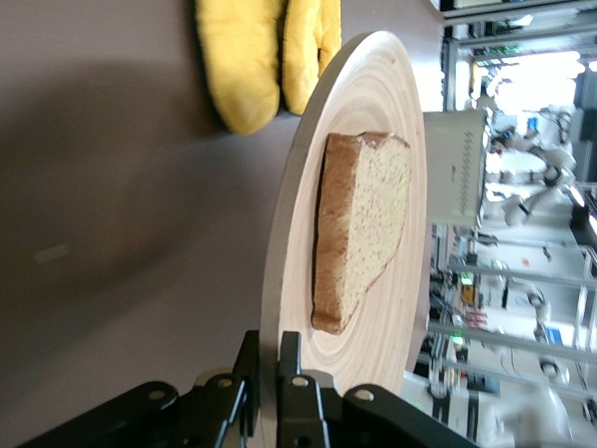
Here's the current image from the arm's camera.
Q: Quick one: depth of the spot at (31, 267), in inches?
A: 7.1
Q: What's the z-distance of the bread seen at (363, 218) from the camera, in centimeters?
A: 21.5
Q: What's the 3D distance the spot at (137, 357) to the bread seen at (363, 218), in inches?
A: 6.4
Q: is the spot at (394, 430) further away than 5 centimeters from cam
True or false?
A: True
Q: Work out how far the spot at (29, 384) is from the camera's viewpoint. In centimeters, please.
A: 18.3
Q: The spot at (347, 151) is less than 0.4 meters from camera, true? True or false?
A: True
